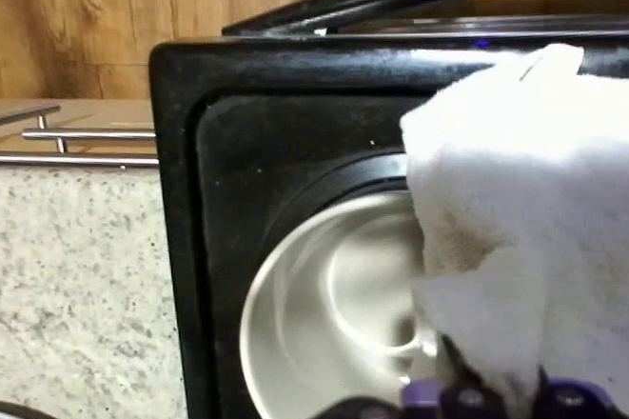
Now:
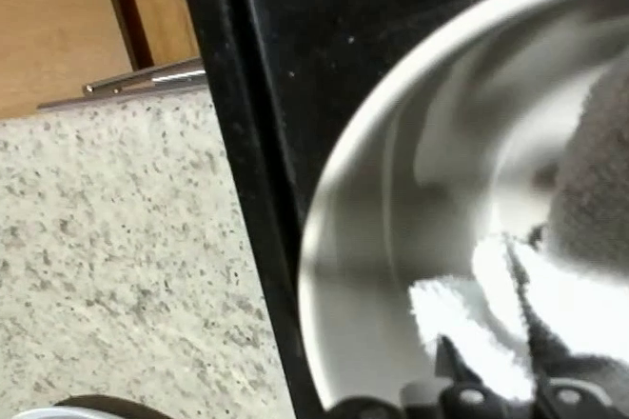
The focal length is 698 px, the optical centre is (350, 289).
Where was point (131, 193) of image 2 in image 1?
[52, 238]
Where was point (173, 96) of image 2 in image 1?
[101, 173]
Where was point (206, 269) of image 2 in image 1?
[108, 299]
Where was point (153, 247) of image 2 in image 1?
[64, 279]
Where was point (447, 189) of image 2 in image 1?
[316, 263]
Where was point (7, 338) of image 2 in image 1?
out of view
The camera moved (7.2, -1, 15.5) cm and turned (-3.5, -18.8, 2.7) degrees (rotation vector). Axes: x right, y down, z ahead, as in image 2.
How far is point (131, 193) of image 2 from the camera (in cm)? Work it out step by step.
In image 1: (52, 238)
Lens distortion: small
Without the rotation = (52, 238) rotated by (3.5, 18.8, -2.7) degrees = (294, 208)
Disparity in x = 294 - 131 = 163 px
Pixels from centre = 294 - 350 = -56 px
Depth = (focal length * move right - pixels from centre * move ahead) / disparity = (698 * 7.2 - (-56) * 15.5) / 163 = (5025.6 - (-868)) / 163 = 5893.6 / 163 = 36.2 cm
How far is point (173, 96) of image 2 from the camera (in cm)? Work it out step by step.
In image 1: (101, 173)
Lens distortion: small
Without the rotation = (101, 173) rotated by (3.5, 18.8, -2.7) degrees = (333, 143)
Disparity in x = 333 - 173 = 160 px
Pixels from centre = 333 - 350 = -17 px
Depth = (focal length * move right - pixels from centre * move ahead) / disparity = (698 * 7.2 - (-17) * 15.5) / 160 = (5025.6 - (-263.5)) / 160 = 5289.1 / 160 = 33.1 cm
